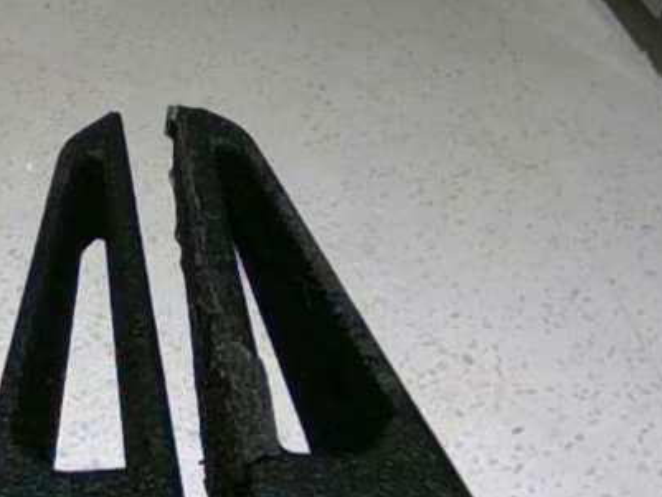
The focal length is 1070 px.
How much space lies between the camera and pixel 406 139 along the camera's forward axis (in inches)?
19.05

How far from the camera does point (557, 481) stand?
1.225ft

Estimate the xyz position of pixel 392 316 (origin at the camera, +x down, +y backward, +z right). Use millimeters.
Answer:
(25, -411, 20)

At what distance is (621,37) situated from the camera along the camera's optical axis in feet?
1.84

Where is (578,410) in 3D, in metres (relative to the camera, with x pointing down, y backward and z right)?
(0.054, -0.395, 0.081)

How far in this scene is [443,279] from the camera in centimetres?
42.8

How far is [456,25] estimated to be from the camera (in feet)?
1.81

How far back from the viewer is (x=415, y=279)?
1.395 ft

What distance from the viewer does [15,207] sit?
42.0cm

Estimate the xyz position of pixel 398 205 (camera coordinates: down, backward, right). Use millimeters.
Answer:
(-18, -454, 26)

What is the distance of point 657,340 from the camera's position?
42.3 centimetres

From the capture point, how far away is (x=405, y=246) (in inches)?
17.23

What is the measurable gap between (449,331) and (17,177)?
182 mm
